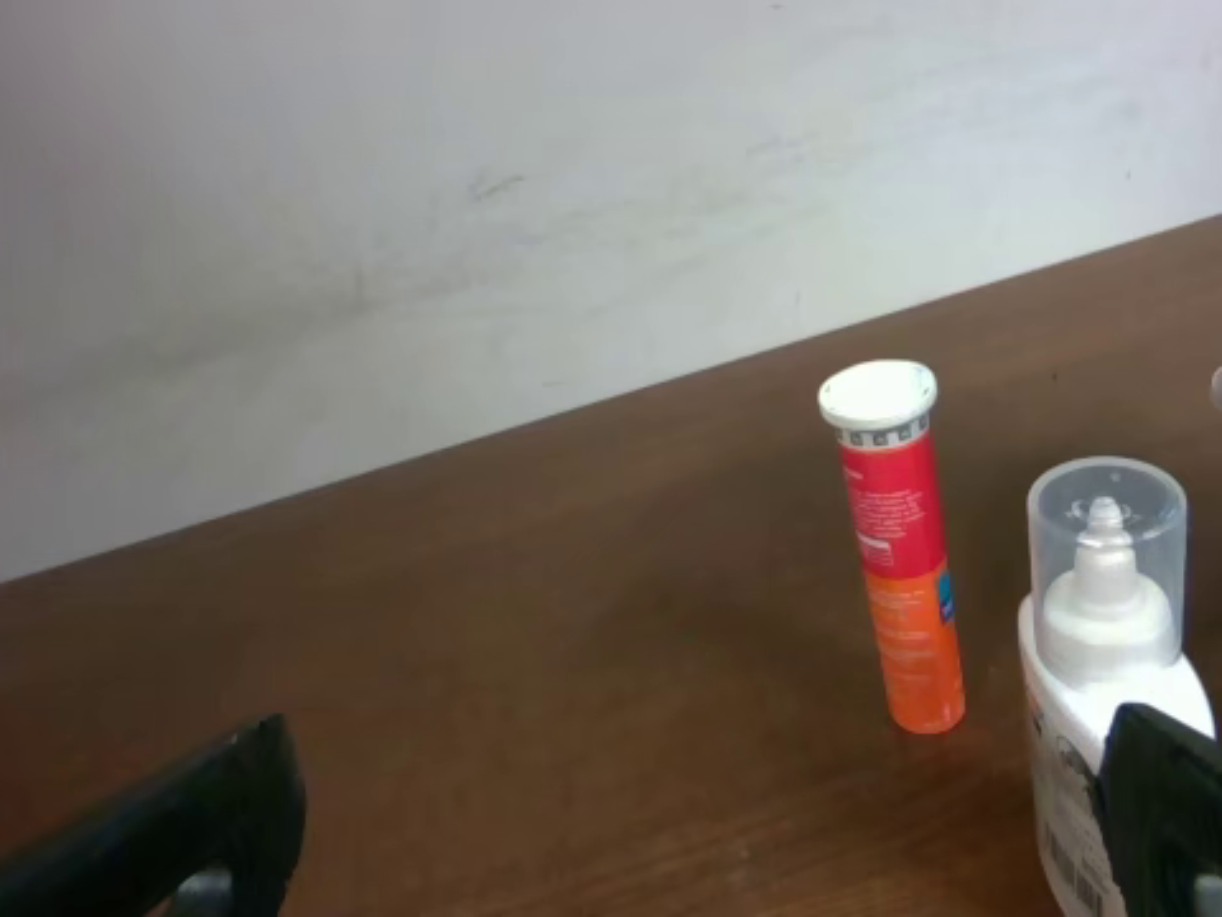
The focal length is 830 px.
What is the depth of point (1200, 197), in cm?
63.7
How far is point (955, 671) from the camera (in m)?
0.30
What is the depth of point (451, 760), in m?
0.35
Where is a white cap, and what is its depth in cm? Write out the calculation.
Position in the image: (879, 396)
Edge pixels: (818, 396), (935, 396)
Apparent span = 935 − 818 = 117 px
Real span ≈ 3.4 cm
Depth = focal length × real span ÷ apparent span = 830 × 3.4 ÷ 117 = 24.1 cm
